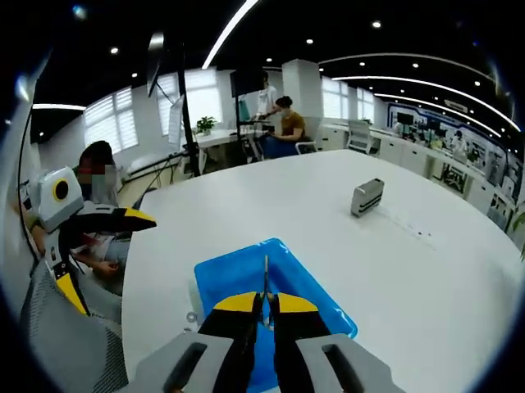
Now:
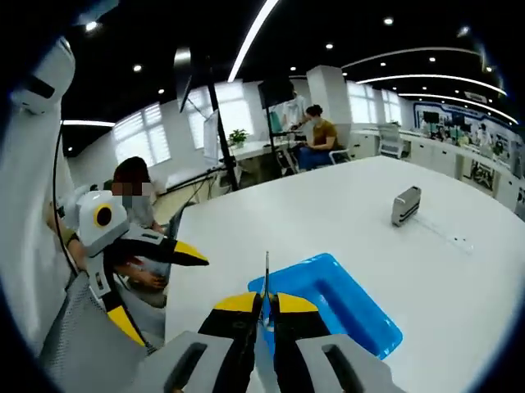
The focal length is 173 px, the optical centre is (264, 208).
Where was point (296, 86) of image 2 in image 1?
[270, 77]
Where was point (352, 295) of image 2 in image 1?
[303, 282]
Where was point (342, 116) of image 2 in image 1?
[313, 110]
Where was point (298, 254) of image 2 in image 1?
[251, 239]
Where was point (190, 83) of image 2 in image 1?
[160, 67]
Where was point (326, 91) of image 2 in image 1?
[300, 84]
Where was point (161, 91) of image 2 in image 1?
[134, 75]
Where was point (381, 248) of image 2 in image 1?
[337, 236]
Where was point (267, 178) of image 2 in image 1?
[230, 166]
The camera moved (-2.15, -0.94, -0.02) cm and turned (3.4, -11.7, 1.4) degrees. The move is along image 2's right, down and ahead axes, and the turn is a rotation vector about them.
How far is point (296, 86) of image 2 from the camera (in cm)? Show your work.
In image 1: (270, 77)
Lens distortion: too large to triangulate
Depth by eye ≈ 369.6 cm
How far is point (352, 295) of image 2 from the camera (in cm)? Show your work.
In image 1: (303, 282)
Lens distortion: too large to triangulate
Depth by eye ≈ 17.5 cm
